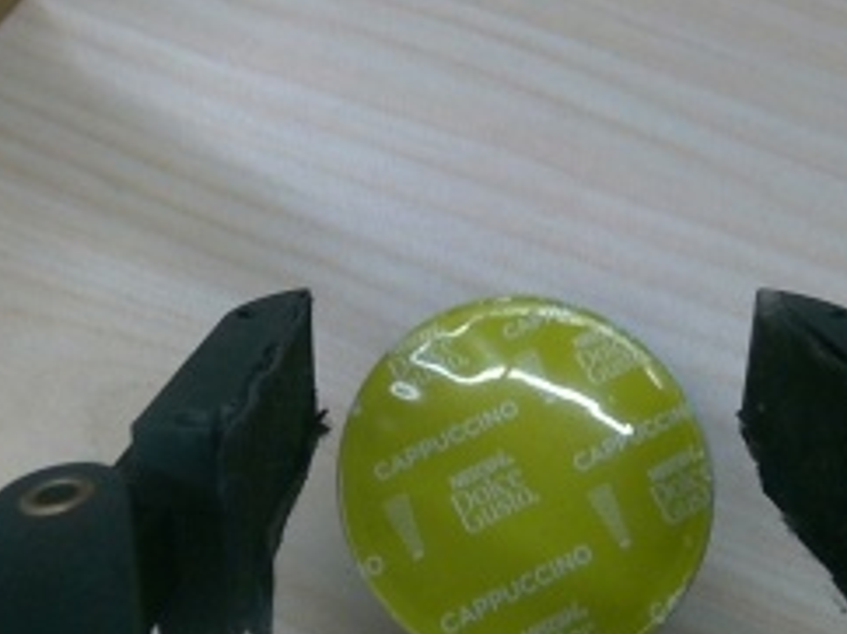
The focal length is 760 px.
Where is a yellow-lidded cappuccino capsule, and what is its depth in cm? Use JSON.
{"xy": [523, 481], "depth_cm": 10.4}
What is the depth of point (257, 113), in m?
0.17
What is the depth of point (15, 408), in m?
0.14
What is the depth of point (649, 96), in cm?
17.8
